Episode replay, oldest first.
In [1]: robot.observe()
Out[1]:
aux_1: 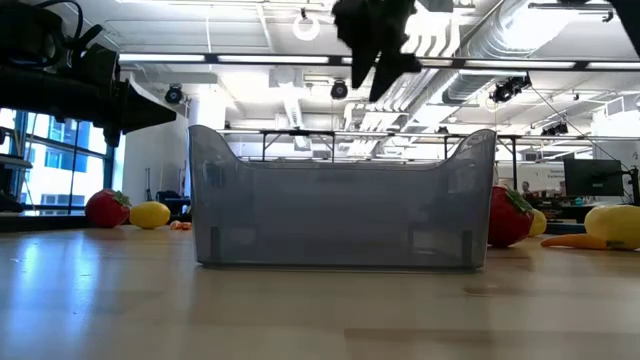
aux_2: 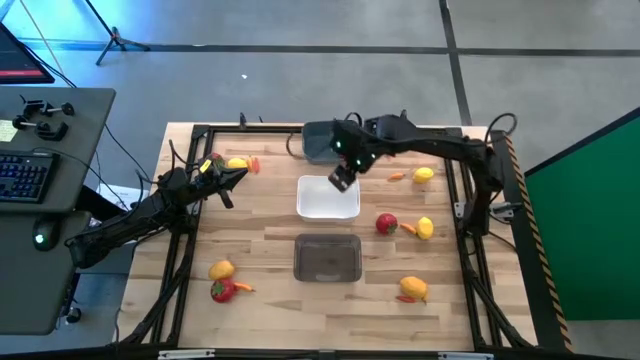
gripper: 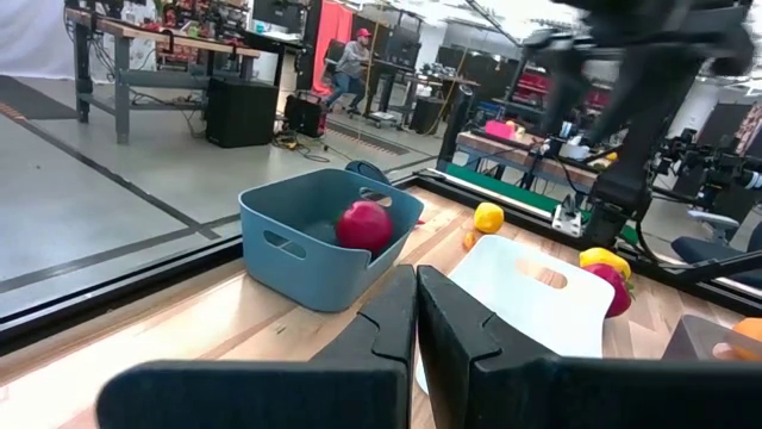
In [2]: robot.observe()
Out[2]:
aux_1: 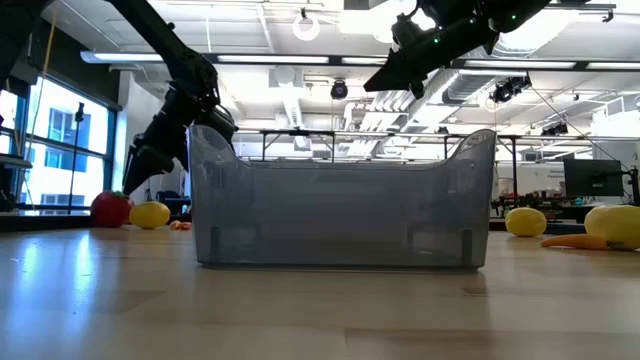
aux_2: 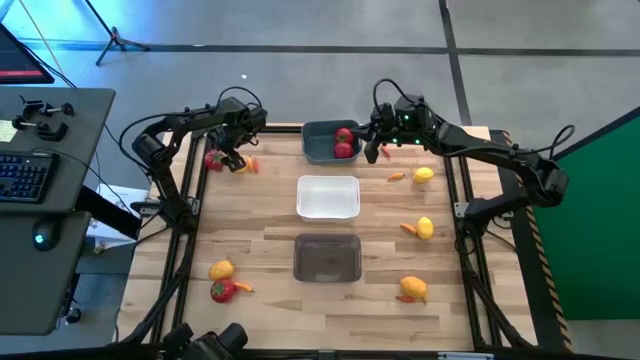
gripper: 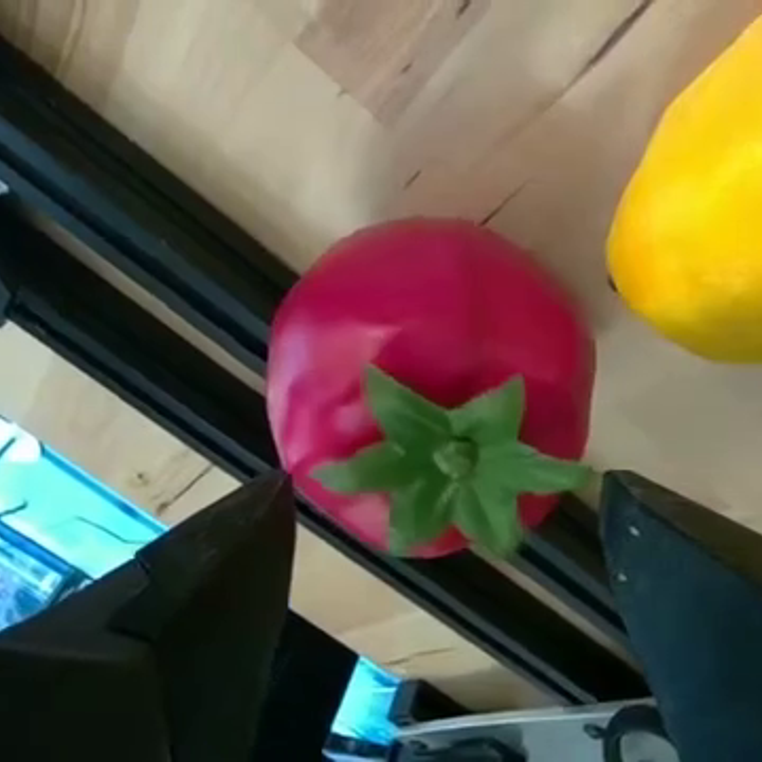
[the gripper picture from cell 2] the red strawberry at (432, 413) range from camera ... 11.2 centimetres
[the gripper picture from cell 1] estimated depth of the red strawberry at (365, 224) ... 43.3 centimetres
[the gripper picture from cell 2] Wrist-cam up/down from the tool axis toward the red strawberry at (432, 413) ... up
